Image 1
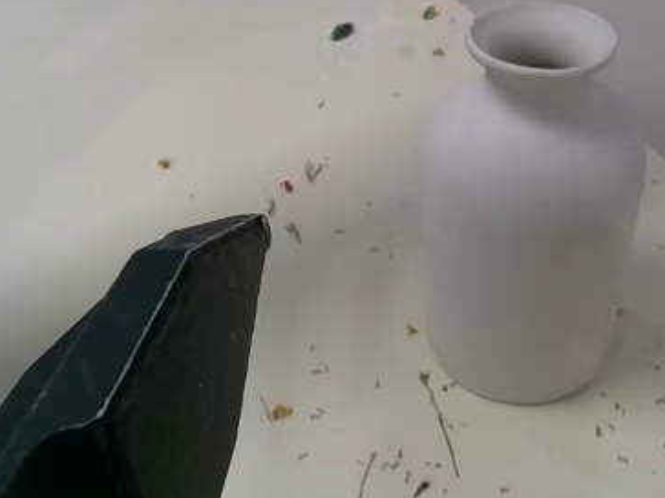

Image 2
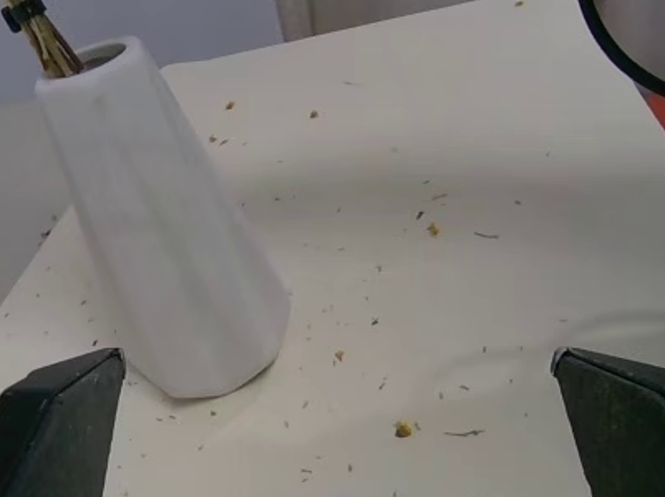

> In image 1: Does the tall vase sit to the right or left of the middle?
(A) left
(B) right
B
